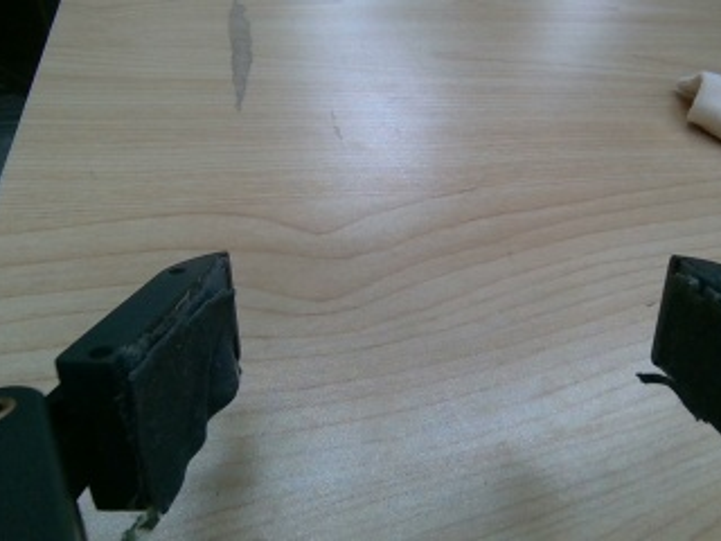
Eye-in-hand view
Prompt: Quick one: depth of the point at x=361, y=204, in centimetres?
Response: 16 centimetres.

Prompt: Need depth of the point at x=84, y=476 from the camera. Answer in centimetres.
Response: 7 centimetres.

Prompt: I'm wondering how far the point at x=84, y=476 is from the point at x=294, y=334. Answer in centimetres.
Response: 7 centimetres.

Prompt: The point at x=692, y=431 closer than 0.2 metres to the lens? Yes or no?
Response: Yes.

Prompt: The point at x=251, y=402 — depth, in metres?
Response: 0.12 metres.

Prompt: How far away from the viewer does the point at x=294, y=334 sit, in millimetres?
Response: 129 millimetres.

